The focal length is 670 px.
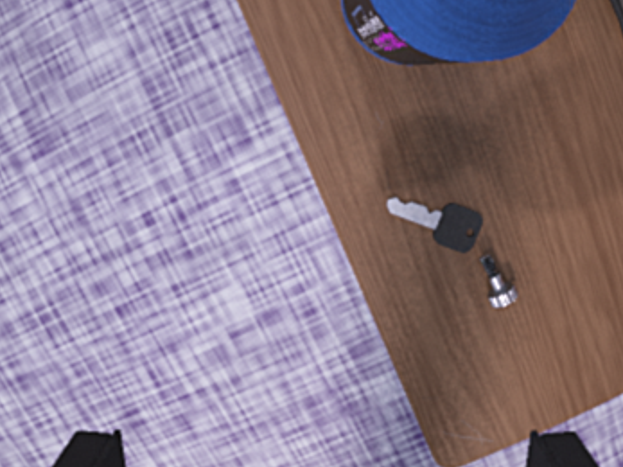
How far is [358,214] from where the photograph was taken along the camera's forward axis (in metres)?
0.31

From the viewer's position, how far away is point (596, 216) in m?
0.31

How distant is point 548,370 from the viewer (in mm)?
332

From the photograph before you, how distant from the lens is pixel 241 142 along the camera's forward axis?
0.993 ft

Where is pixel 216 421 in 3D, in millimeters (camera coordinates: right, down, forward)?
(-49, 98, 337)

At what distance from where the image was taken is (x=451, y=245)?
0.31m

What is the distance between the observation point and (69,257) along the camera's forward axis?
31.5cm

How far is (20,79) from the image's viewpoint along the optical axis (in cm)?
29.4

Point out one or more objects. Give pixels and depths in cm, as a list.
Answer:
- bolt (498, 284): 30.9 cm
- key (444, 223): 30.9 cm

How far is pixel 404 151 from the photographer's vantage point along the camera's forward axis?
0.997 feet
